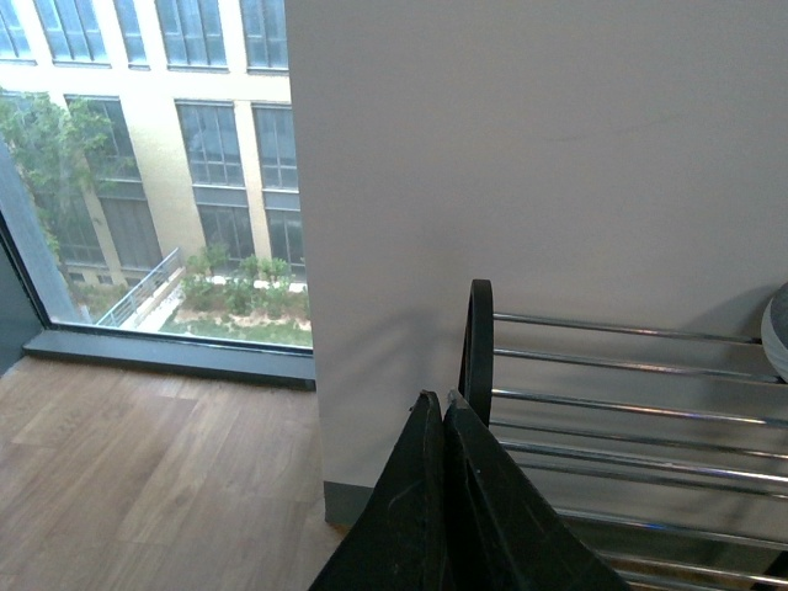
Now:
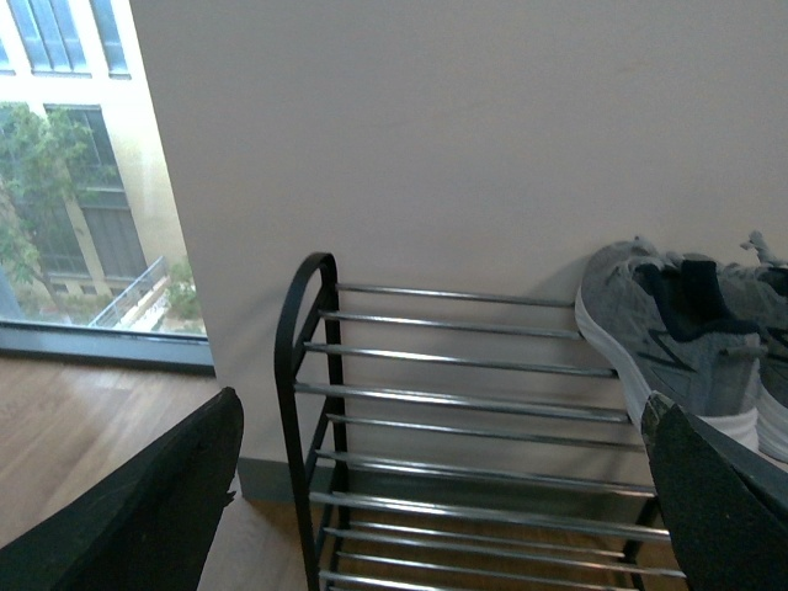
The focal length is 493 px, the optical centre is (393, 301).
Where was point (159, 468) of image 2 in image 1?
on the gripper
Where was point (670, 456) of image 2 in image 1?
on the gripper
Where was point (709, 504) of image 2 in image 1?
on the gripper
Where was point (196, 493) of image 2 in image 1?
on the gripper
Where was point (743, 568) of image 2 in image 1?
on the gripper
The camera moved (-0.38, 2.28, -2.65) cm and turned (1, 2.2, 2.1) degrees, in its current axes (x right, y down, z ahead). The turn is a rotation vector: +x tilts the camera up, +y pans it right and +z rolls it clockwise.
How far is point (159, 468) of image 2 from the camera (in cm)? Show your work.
In image 1: it moves with the camera, so can't triangulate
Depth by eye ≈ 7.5 cm
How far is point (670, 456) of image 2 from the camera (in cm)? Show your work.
In image 1: it moves with the camera, so can't triangulate
Depth by eye ≈ 8.9 cm
